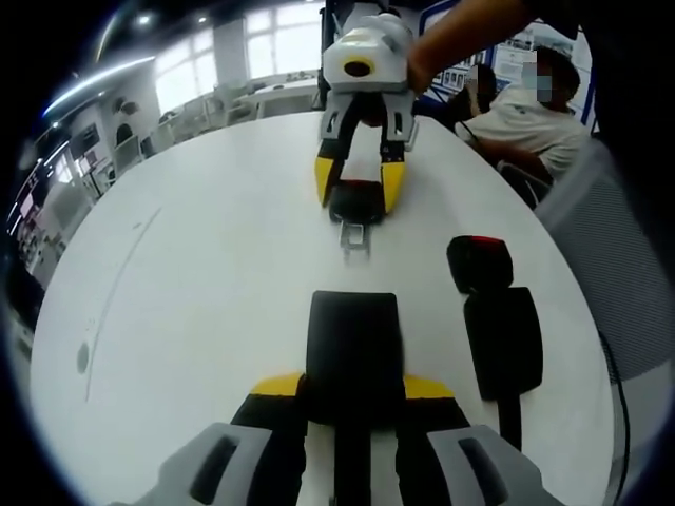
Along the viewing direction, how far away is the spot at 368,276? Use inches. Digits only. 6.9
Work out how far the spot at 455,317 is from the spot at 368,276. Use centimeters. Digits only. 7.5
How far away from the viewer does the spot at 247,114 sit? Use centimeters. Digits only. 174.5
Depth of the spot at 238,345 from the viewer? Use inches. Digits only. 5.5
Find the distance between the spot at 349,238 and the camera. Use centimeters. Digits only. 19.9
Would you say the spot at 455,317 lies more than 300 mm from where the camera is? No
